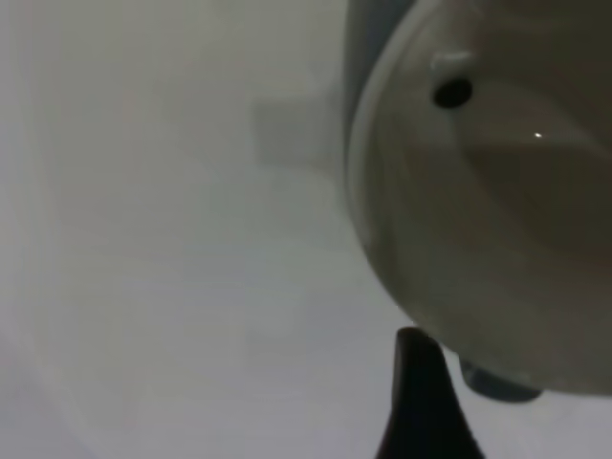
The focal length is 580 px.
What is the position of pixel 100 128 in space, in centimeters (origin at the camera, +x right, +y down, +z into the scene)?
(-7.8, -4.0, 21.7)

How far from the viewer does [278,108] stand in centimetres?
19.8

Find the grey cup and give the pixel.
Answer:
(477, 219)

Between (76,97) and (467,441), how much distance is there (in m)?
0.182

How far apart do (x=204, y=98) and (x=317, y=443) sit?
7.93 inches

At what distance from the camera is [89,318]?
289 millimetres

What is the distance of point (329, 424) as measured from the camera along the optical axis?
30.5 centimetres

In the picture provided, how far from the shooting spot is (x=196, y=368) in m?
0.298

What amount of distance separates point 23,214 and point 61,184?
3.0 cm

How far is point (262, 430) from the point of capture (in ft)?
1.053

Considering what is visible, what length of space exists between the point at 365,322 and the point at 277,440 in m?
0.111

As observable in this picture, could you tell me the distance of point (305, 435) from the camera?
31.6cm

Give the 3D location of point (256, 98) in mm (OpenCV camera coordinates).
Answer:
(-19, -47, 197)

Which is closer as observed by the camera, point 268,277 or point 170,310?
point 268,277

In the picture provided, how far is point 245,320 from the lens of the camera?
26.8 centimetres

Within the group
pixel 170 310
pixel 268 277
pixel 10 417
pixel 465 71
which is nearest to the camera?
pixel 465 71

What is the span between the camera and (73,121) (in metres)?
0.217

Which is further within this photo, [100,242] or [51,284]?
[51,284]
